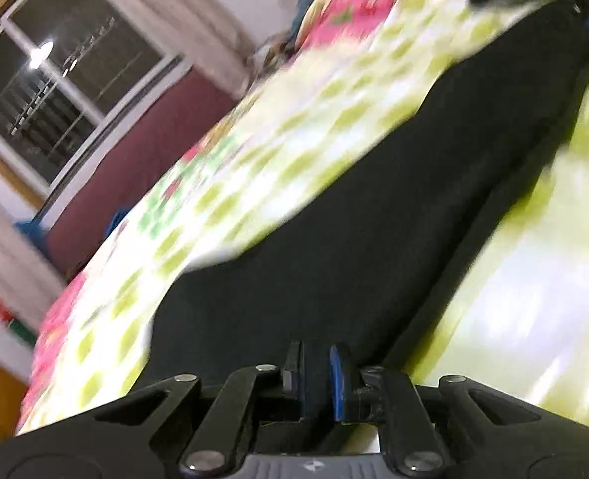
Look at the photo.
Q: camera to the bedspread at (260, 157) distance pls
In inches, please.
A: about 24.7 in
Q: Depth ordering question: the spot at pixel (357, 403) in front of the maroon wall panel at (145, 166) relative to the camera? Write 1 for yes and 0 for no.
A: 1
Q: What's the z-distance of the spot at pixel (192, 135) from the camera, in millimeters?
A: about 2130 mm
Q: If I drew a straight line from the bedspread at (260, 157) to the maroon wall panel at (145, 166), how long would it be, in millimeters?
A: about 1719 mm
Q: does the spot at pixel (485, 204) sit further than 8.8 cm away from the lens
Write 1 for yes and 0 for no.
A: 1
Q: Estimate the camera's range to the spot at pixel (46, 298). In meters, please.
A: about 1.974 m
